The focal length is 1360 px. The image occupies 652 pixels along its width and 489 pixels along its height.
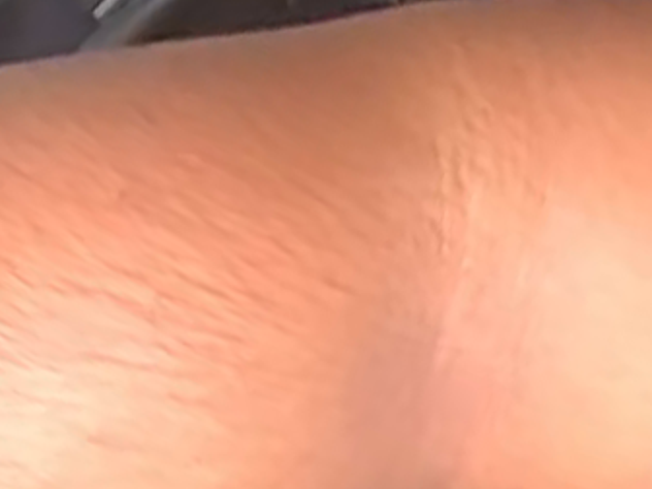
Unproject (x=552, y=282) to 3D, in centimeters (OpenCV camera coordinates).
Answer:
(3.3, 0.5, 20.3)

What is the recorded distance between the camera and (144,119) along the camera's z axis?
193 mm

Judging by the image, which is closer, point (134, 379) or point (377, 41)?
point (134, 379)

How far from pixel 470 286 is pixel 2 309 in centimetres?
6.9

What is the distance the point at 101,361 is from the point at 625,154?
0.267ft

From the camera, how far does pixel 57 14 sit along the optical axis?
564 millimetres

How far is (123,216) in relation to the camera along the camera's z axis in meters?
0.185

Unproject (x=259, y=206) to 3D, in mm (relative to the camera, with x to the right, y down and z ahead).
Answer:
(-9, -5, 191)

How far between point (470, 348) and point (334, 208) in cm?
3.2

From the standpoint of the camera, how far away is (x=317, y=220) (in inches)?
7.64

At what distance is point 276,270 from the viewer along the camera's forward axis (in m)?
0.190

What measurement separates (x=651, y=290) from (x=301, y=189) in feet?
0.171

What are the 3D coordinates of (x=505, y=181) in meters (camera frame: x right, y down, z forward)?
(0.026, -0.009, 0.204)

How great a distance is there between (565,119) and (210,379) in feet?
0.217

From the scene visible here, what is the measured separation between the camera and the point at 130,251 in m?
0.184

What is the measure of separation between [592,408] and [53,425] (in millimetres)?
80

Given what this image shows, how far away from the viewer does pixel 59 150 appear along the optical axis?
0.189 meters

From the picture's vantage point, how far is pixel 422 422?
0.215 m

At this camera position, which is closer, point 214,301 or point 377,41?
point 214,301

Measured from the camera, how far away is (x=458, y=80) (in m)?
0.210

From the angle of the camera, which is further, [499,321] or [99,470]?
[499,321]
